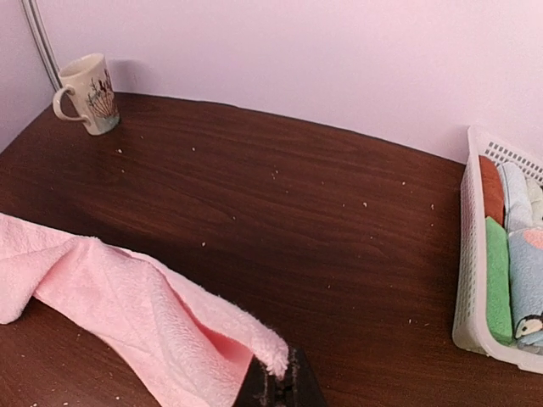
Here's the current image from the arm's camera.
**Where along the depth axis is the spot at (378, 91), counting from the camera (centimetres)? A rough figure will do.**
That's 42 cm.

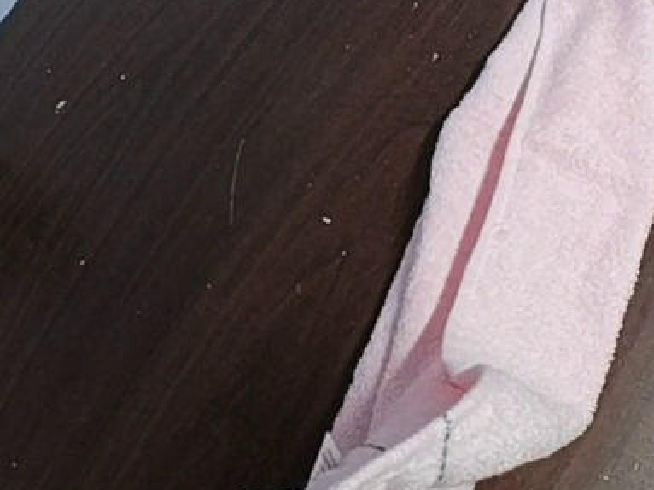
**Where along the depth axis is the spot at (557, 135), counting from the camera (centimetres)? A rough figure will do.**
That's 27 cm.

